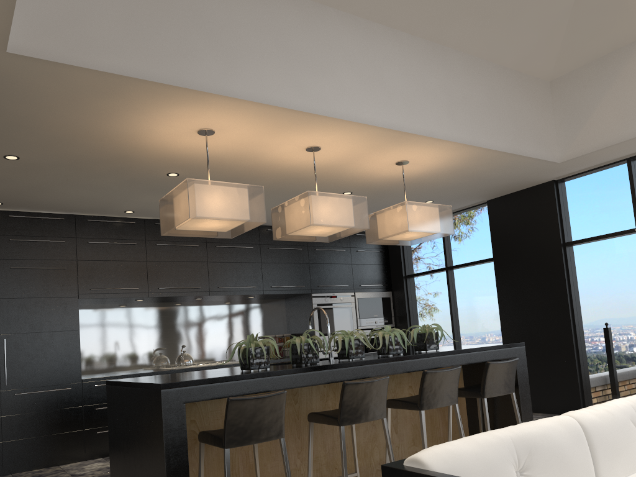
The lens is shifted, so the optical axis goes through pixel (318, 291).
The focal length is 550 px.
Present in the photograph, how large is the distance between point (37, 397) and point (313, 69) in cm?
400

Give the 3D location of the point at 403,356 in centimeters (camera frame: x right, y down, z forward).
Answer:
(60, 46, 384)

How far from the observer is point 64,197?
16.7ft

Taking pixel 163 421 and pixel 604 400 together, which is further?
pixel 604 400

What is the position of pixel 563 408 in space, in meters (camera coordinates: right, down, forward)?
(2.62, 1.25, 5.86)

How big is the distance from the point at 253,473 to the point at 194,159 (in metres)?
2.44

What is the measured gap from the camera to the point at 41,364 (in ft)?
17.5

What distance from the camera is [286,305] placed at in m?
7.77

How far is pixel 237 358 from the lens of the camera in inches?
286

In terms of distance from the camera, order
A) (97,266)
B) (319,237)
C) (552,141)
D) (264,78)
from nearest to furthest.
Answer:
(264,78) < (319,237) < (552,141) < (97,266)

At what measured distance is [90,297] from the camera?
5.67 meters

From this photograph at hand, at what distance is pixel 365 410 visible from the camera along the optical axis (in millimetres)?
3511

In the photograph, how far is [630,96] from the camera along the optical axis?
4743 millimetres

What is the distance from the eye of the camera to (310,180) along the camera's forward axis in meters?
5.19

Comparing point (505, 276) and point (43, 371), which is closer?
point (43, 371)

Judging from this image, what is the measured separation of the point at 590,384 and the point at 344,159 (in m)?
3.50

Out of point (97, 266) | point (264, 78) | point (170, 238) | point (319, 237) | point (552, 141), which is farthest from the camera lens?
point (170, 238)

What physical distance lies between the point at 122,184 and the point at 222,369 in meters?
2.00

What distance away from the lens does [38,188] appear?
4767 millimetres

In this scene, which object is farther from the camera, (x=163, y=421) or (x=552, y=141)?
(x=552, y=141)

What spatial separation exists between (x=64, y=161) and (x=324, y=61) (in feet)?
6.88

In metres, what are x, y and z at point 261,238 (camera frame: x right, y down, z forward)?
(-0.71, -0.66, 6.90)

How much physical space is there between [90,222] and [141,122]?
252cm
